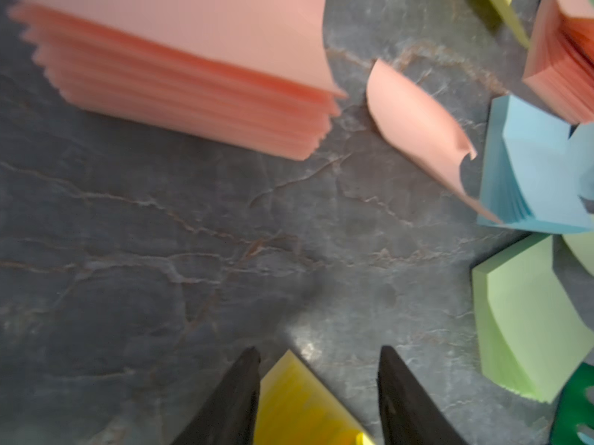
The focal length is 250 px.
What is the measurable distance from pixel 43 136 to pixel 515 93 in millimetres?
248

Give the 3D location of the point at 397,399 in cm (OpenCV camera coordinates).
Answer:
(3.0, 4.9, 7.3)

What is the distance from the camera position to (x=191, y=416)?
103 mm

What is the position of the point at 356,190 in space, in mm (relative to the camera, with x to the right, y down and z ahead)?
(30, -15, 122)

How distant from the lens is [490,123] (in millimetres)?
151

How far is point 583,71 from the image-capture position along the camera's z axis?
0.151 meters

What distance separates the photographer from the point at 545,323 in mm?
155

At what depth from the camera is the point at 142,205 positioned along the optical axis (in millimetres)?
92

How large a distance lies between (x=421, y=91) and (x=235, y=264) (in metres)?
0.126

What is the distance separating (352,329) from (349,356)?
0.013 m

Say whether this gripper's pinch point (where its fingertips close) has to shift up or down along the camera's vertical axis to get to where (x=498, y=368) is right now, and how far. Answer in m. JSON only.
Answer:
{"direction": "down", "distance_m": 0.039}

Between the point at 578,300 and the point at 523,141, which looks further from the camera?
the point at 578,300

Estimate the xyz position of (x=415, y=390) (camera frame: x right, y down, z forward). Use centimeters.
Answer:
(3.4, 4.5, 7.0)

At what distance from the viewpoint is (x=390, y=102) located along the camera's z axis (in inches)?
4.86

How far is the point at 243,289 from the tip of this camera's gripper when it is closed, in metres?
0.038

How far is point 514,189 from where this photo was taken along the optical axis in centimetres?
13.5

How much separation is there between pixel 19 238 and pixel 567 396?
0.374 meters

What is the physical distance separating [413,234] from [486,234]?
0.211ft

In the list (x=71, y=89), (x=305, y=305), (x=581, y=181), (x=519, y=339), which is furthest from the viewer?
(x=581, y=181)

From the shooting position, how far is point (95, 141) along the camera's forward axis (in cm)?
8.7

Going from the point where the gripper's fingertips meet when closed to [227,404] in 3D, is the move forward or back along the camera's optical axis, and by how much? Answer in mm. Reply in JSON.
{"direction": "back", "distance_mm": 27}

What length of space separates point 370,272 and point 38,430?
134 mm

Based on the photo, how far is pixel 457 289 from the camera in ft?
0.499

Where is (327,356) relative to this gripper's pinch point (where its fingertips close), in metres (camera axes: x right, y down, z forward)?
(0.009, 0.012, 0.027)

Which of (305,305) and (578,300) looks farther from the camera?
(578,300)

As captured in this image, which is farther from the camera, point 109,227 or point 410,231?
point 410,231

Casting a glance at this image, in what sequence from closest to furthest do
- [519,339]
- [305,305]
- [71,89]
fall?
[71,89] < [305,305] < [519,339]
